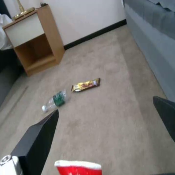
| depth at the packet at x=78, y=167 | 15 in |
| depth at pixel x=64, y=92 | 31 in |
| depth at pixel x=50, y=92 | 38 in |
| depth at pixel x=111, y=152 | 18 in |
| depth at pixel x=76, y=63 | 45 in |
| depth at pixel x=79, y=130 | 23 in |
